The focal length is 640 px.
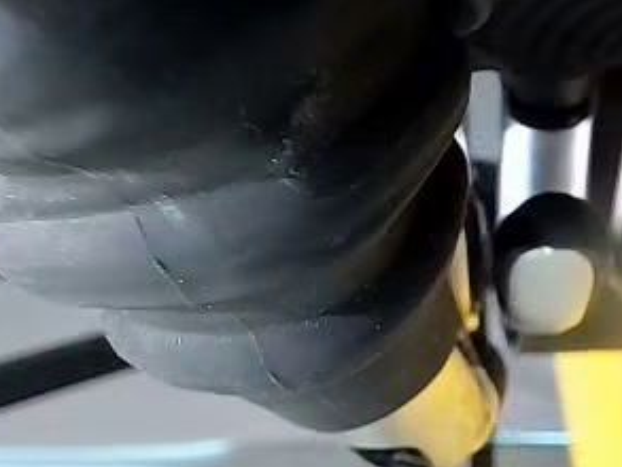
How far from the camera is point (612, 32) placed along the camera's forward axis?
75 millimetres

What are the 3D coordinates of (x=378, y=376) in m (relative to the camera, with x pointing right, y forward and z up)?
(0.008, 0.076, -0.017)

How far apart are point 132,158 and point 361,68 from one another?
20mm

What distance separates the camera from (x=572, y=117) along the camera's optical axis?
0.090 m

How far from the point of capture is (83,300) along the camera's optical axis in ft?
0.221

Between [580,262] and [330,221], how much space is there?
5.1 cm

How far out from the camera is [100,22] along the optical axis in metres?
0.049

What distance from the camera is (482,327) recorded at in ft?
0.355

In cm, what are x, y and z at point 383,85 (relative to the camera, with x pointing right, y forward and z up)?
(0.7, 6.0, 1.3)

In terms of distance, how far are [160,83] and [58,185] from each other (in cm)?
1.5

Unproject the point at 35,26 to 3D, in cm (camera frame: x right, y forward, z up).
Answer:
(-1.8, 4.9, 1.3)

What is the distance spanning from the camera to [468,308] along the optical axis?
98 millimetres

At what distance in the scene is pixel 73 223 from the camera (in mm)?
62

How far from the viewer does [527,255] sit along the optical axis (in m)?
0.094

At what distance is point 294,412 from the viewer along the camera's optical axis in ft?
0.265

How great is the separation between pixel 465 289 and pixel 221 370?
0.039 meters
